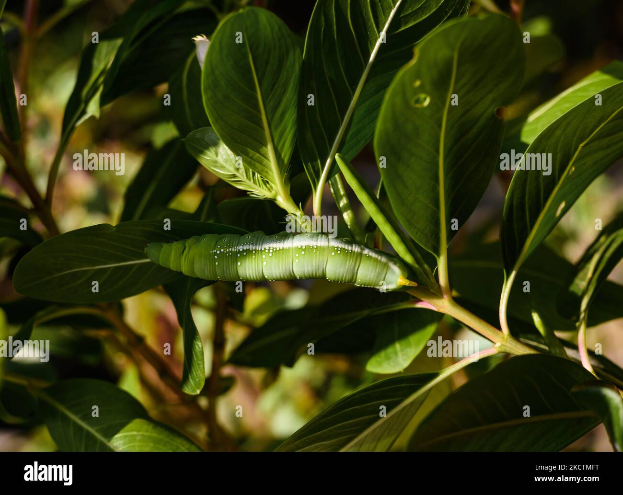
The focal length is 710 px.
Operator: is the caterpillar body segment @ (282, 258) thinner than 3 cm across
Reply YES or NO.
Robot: YES
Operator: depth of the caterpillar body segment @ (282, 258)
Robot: About 0.167 m from the camera.
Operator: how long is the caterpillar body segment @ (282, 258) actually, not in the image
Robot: Approximately 0.062 m.
